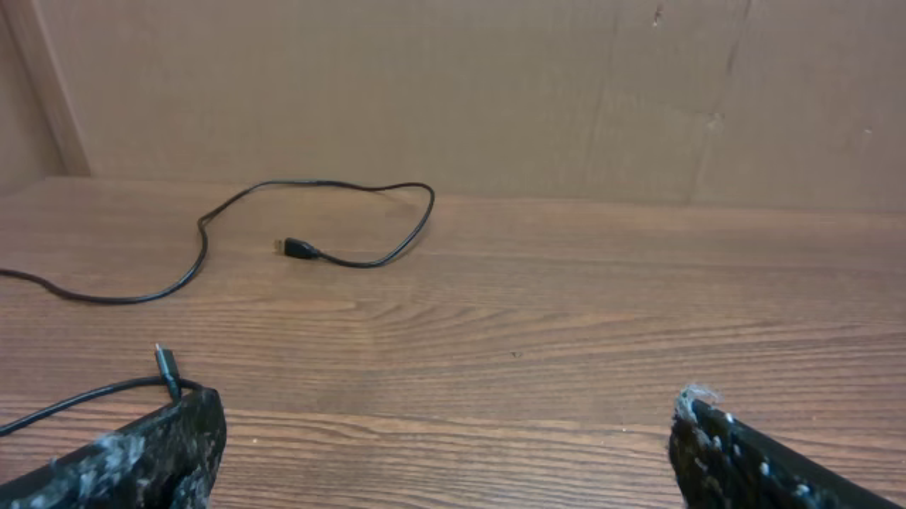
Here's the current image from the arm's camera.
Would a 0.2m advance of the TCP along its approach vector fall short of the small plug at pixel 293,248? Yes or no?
yes
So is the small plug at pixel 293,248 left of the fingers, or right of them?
left
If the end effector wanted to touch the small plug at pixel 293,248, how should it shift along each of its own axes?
0.162m left; 0.124m down; 0.347m forward
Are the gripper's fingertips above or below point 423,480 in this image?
above
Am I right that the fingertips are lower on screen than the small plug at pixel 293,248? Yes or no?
yes
